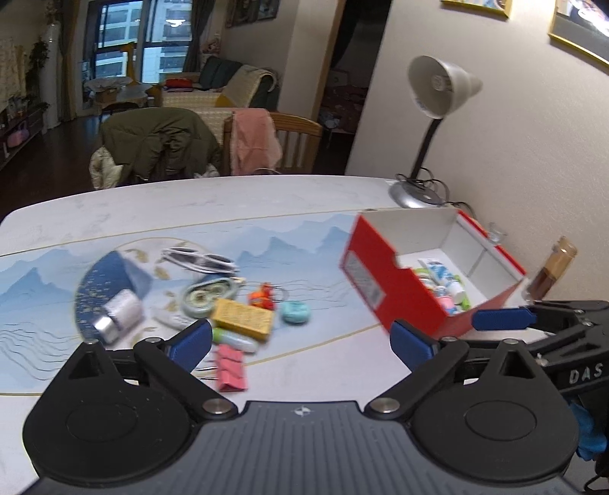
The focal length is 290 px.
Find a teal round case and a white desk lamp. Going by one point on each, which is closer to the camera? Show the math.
Teal round case: pixel (295, 312), depth ≈ 37.8 cm
White desk lamp: pixel (438, 91), depth ≈ 50.4 cm
Depths: 37.8 < 50.4
Answer: teal round case
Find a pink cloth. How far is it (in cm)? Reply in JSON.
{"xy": [253, 139], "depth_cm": 115.9}
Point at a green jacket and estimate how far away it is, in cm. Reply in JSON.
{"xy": [160, 143], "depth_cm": 110.2}
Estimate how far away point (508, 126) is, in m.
0.64
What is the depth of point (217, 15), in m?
3.19
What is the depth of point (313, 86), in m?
2.02
